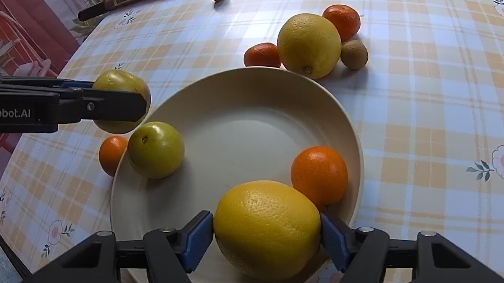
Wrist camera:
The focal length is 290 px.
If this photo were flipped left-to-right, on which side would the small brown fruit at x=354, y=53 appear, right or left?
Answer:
Left.
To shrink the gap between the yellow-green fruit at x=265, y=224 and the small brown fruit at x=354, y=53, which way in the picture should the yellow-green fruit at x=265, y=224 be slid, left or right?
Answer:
Right.
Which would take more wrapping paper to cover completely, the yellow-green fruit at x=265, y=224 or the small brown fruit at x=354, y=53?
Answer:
The yellow-green fruit.
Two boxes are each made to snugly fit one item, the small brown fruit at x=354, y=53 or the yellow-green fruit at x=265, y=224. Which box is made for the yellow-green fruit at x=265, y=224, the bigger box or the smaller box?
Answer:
The bigger box.
